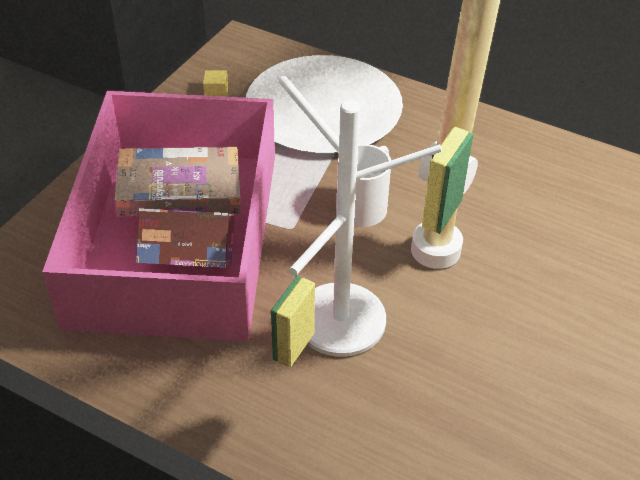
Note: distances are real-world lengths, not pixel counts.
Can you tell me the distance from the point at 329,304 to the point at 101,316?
310 millimetres

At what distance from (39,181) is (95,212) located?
113.0 centimetres

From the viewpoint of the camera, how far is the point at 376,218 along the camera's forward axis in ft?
4.707

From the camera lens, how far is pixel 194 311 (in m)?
1.244

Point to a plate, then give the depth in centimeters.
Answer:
(326, 96), 165.5 centimeters

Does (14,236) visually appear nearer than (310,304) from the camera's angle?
No

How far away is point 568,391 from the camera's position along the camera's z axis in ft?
4.049

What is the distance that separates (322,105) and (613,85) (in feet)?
4.752

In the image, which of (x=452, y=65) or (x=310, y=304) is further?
(x=452, y=65)

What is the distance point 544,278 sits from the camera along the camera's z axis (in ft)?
4.498

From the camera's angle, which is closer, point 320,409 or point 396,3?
point 320,409

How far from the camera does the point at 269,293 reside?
1344 mm

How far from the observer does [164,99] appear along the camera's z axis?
4.799 feet

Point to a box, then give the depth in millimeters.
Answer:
(185, 238), 1310 millimeters

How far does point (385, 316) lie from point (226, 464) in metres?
0.305

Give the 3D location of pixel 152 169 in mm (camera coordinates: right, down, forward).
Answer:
(-247, -104, 1391)

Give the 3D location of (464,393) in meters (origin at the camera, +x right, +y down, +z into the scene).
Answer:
(0.189, 0.200, 1.230)

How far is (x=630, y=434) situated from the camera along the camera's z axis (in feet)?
3.904

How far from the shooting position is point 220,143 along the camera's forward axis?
1.520m
